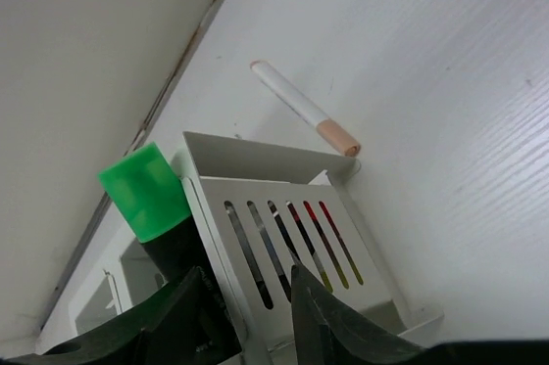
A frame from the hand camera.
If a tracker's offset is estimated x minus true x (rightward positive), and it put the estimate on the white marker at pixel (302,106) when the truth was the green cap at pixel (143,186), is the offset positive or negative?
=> Positive.
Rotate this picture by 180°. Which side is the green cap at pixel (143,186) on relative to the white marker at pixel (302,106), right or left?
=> Right.
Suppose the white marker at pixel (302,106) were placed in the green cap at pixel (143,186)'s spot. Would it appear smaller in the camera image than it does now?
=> No.
